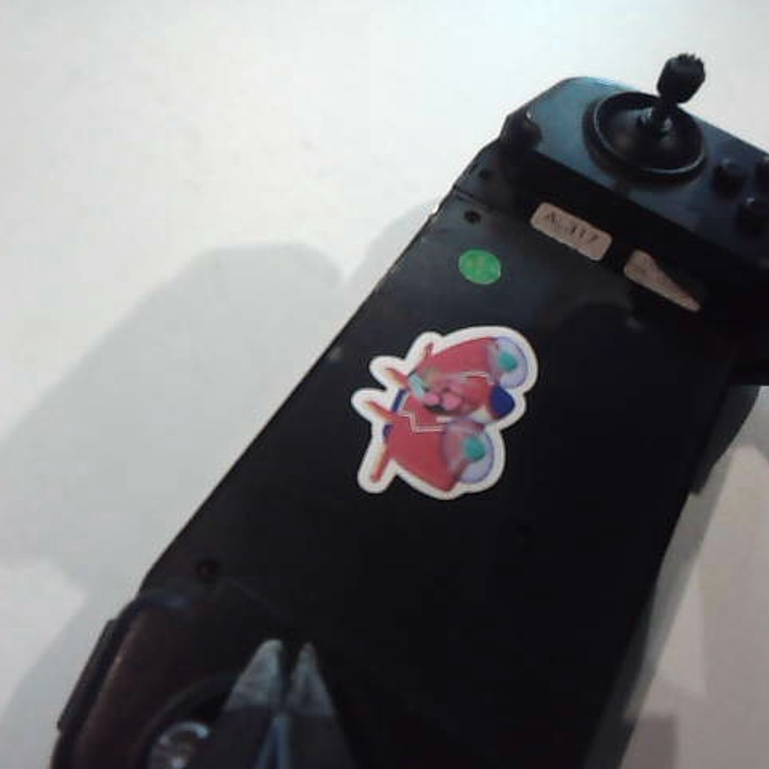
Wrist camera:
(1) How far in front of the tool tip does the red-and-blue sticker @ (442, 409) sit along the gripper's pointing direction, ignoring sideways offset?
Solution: Approximately 64 mm.
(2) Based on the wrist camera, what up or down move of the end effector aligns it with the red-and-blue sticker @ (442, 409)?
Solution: Move 3 mm up.
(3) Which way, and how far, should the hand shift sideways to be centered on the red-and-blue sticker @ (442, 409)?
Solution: It's 26 mm right.
